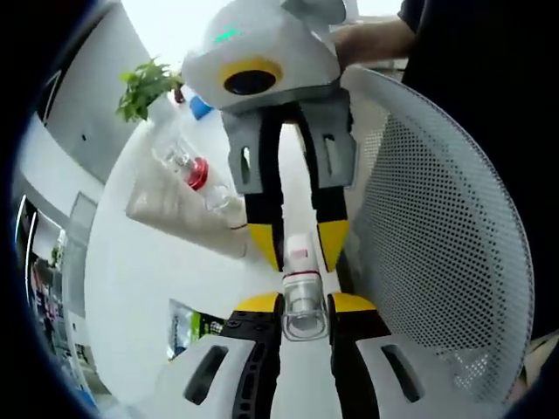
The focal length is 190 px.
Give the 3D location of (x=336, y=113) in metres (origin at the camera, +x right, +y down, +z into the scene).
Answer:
(0.023, -0.061, 0.099)

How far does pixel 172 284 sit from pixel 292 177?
28.4 cm

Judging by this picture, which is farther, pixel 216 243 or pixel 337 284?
pixel 337 284

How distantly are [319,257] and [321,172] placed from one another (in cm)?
14.3

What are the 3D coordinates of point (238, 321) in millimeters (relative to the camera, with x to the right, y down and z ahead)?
(-27, 49, 71)

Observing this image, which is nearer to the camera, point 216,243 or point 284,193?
point 216,243

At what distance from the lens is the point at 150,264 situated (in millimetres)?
288

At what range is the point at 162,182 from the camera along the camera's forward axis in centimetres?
11.2

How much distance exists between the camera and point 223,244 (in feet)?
0.581

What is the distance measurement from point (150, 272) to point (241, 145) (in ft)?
1.167

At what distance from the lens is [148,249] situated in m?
0.306

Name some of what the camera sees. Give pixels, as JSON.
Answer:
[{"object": "white mesh basket", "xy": [437, 244]}]

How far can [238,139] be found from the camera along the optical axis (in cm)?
11.5

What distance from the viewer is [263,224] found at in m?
0.130

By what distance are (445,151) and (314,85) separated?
111 millimetres

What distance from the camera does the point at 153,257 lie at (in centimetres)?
29.4

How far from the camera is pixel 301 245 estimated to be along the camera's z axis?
154 millimetres

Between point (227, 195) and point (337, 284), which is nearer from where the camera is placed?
point (227, 195)
